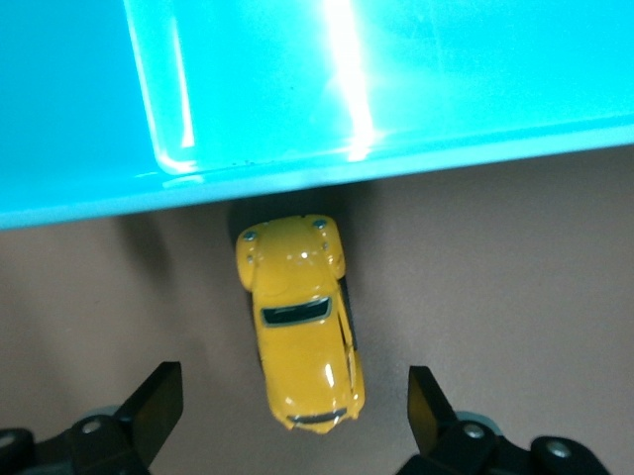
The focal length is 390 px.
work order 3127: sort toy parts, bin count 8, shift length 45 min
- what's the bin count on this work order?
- the bin count is 8.
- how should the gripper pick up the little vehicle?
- close the fingers gently on its two long sides and lift straight up once it's clear of the edge beside it.
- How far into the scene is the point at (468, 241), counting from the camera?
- 7.4 in
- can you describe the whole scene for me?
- a glossy bright blue object with strong light reflections fills the top of the view. below it, a yellow toy car rests on a plain grey-brown surface, and black gripper fingers reach in from the bottom left and bottom right corners.
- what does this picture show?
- a small yellow toy car sits on a greyish surface between two black gripper fingers, next to a bright blue plastic-looking object.
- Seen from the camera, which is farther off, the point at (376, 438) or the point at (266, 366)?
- the point at (376, 438)
